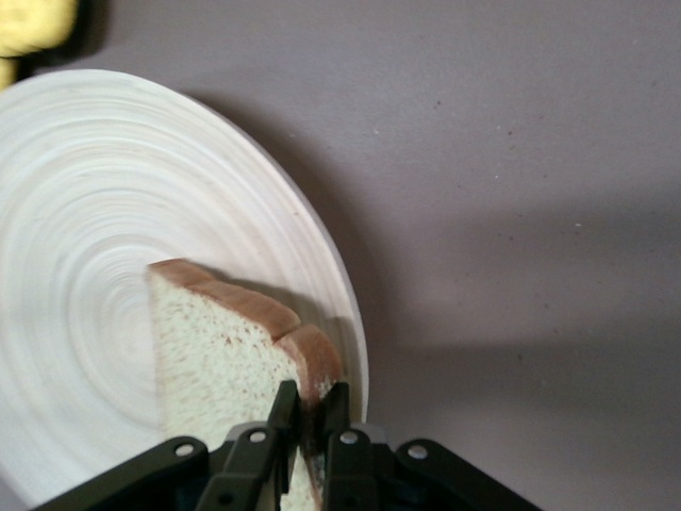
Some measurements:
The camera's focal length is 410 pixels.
(1) At which pixel can you see the bread, and how far away, in mm? Answer in JSON.
Solution: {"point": [219, 351], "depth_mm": 180}
(2) Measure the point at (353, 198) to the plate @ (96, 212), straight line. Use mm. Answer in JSON.
Solution: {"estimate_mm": 145}
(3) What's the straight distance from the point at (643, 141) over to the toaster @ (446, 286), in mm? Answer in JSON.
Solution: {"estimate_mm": null}
